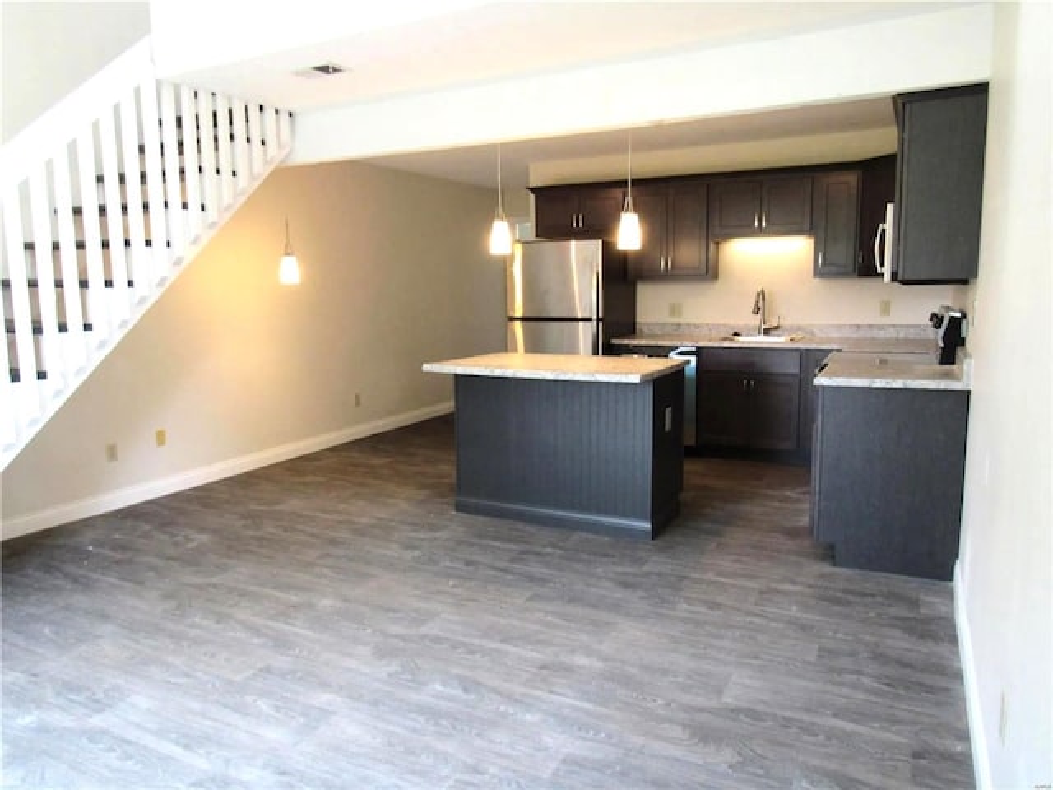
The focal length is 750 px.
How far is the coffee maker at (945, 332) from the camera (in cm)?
387.1
